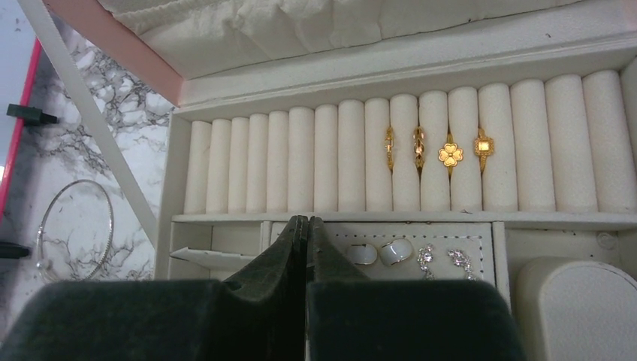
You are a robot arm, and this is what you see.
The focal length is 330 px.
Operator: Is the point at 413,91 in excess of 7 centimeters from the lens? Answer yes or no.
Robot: Yes
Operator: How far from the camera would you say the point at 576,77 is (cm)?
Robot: 13.5
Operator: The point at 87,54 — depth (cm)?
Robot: 37.9
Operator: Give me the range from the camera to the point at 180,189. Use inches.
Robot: 7.6
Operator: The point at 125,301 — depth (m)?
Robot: 0.032
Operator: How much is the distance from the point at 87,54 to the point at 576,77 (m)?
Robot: 0.465
